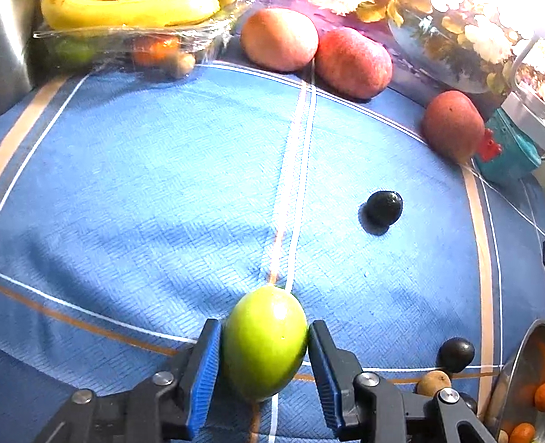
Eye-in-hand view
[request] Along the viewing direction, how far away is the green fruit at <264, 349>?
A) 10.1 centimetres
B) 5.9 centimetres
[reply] A)
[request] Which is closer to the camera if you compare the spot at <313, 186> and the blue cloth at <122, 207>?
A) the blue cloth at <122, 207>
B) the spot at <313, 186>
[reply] A)
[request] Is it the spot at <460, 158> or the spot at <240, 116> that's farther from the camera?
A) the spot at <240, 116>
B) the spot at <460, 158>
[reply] B)
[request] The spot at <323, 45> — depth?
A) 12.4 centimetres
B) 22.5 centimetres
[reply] B)
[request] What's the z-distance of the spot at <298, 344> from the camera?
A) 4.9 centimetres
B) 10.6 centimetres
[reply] B)
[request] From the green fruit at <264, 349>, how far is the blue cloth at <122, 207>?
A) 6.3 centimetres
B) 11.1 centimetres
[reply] B)
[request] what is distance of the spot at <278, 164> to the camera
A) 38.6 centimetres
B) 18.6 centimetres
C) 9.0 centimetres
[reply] B)
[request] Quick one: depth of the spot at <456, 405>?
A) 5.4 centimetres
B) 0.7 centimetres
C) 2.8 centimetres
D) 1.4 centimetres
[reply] A)
